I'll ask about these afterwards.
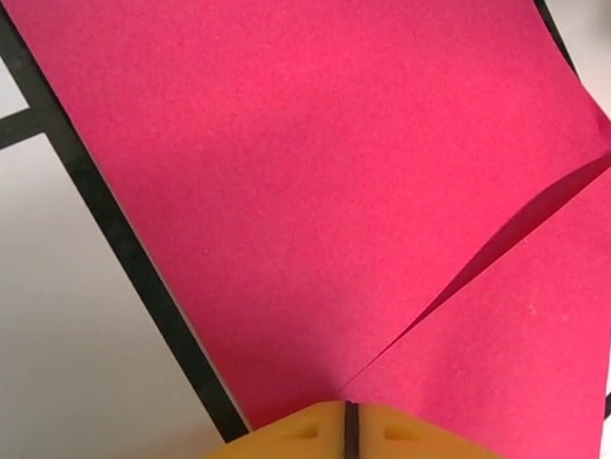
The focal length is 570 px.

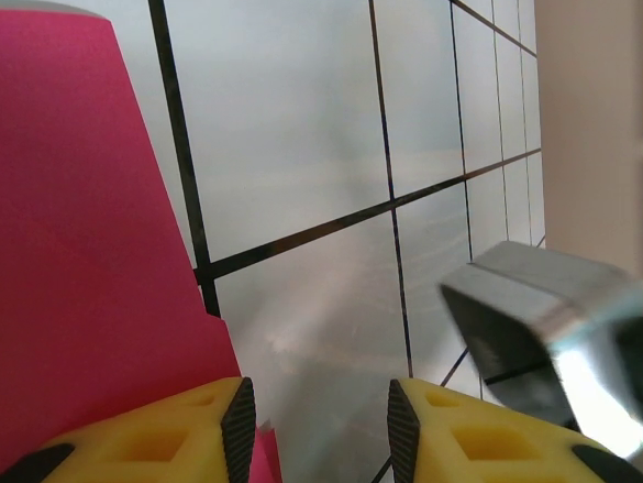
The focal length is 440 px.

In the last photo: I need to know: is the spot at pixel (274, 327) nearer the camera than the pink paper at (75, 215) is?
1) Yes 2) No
2)
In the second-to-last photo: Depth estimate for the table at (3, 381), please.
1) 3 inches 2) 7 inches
1)
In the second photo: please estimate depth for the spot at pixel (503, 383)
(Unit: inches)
4 inches
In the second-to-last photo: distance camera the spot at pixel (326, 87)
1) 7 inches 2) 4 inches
2)
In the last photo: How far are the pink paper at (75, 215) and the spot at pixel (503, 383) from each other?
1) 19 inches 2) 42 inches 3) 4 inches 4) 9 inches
3)
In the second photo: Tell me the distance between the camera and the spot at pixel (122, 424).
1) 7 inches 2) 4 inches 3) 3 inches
3)
